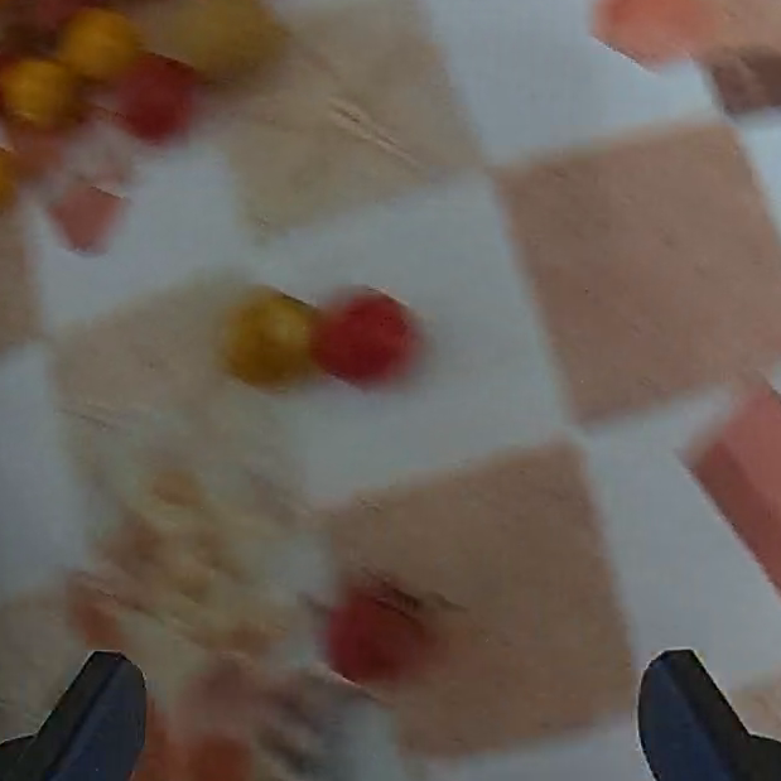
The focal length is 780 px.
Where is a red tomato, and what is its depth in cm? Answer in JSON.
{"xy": [362, 343], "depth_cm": 16.7}
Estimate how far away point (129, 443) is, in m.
0.194
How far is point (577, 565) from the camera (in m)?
0.170
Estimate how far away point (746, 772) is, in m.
0.079
